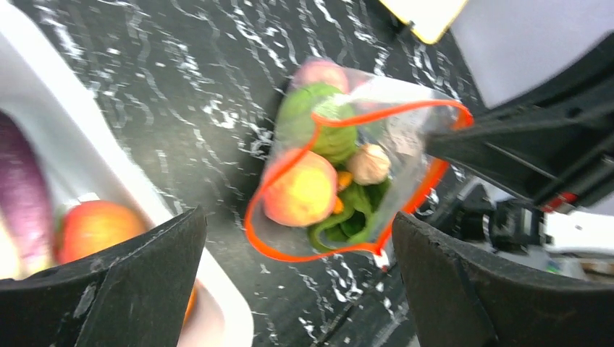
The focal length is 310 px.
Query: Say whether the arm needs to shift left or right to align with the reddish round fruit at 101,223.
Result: Hmm, left.
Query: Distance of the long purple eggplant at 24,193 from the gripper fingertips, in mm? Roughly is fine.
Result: The fingertips are 259 mm from the long purple eggplant at 24,193.
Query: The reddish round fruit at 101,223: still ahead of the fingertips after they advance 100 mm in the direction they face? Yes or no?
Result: No.
